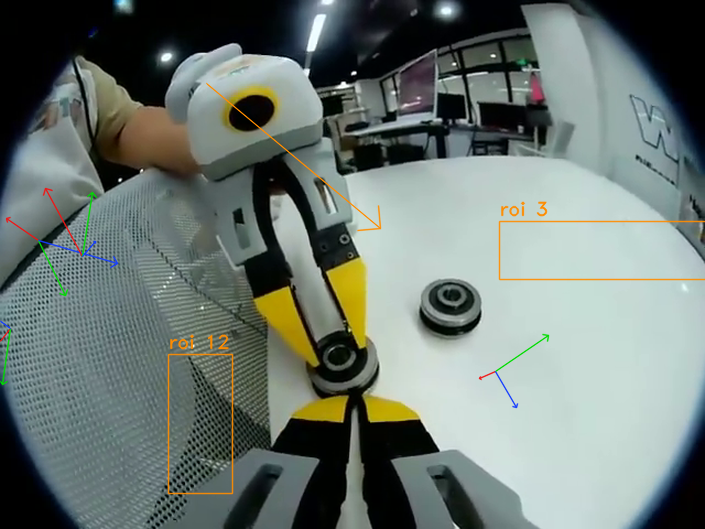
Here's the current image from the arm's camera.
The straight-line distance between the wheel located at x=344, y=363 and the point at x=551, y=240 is 26.5 centimetres.
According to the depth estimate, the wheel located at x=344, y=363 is 12.2 centimetres from the camera.
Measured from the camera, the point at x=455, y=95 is 175.9 centimetres away.
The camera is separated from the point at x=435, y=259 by 21.0 centimetres.
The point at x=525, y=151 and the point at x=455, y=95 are 122.4 centimetres apart.
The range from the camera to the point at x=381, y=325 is 16.3 centimetres.
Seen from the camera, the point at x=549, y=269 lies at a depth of 16.7 centimetres.
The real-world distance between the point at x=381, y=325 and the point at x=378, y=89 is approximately 473.4 centimetres.
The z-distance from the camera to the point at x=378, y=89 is 324.6 centimetres.
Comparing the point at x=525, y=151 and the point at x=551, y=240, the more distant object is the point at x=525, y=151.
